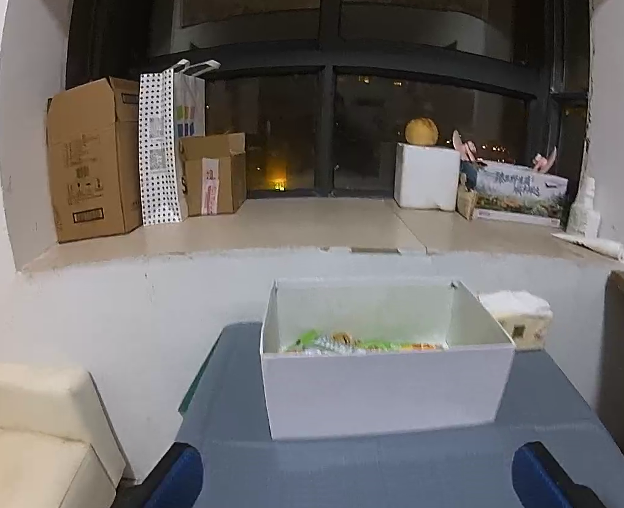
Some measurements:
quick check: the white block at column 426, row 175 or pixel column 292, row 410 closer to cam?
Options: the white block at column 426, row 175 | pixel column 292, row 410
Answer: pixel column 292, row 410
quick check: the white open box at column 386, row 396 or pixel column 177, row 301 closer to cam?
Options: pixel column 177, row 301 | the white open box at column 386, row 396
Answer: the white open box at column 386, row 396
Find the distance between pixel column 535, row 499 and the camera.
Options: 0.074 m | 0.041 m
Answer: 0.074 m
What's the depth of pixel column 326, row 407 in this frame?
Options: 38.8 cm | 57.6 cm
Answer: 38.8 cm
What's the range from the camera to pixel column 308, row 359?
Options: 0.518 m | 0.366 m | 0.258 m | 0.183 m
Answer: 0.366 m
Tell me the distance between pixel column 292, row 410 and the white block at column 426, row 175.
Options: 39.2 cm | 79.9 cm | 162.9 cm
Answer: 79.9 cm
